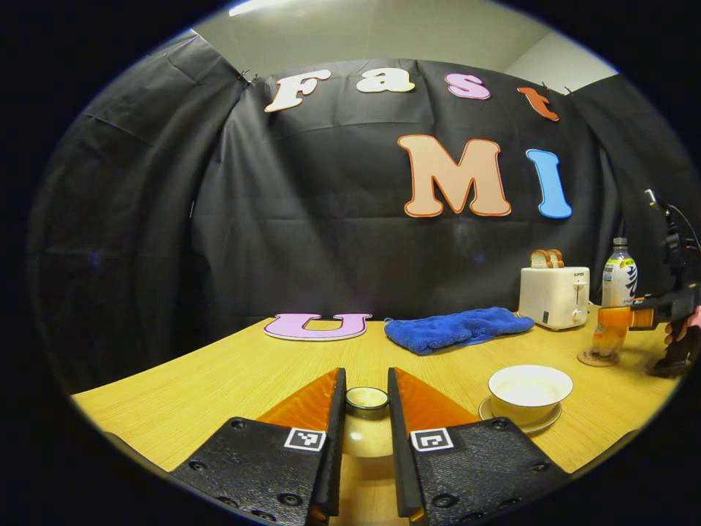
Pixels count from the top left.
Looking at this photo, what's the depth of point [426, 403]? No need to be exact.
99 mm
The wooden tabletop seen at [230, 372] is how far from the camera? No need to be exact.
314 mm
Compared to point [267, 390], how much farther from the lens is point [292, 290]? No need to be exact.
525 mm
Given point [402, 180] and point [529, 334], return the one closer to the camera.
point [529, 334]
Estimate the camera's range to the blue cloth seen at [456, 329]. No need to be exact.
430 mm
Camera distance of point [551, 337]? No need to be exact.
367 mm
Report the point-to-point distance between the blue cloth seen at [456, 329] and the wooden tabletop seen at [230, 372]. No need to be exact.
442 mm
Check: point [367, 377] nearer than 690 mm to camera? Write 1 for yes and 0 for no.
1
